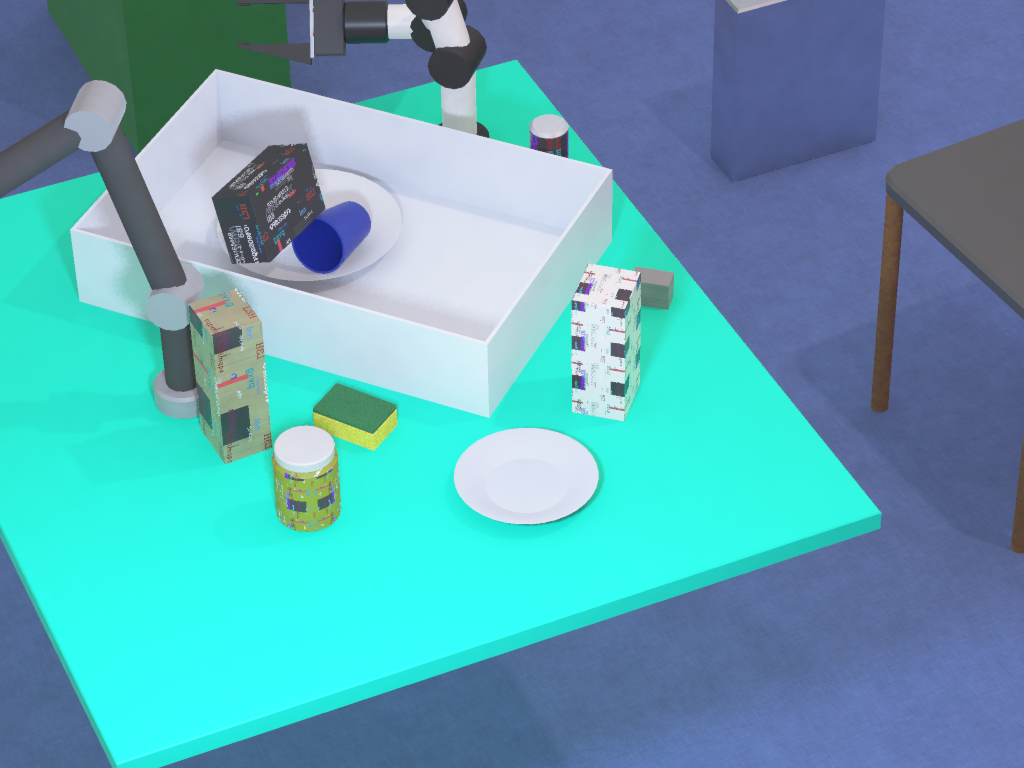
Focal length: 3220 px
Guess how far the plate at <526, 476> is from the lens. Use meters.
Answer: 3.99 m
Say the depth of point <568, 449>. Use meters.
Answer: 4.01 m
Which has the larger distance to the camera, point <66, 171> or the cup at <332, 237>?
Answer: point <66, 171>
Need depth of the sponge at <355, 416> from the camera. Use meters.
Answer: 4.04 m
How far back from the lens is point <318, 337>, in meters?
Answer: 4.13 m
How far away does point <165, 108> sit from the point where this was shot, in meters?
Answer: 5.65 m
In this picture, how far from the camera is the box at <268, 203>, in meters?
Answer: 4.15 m
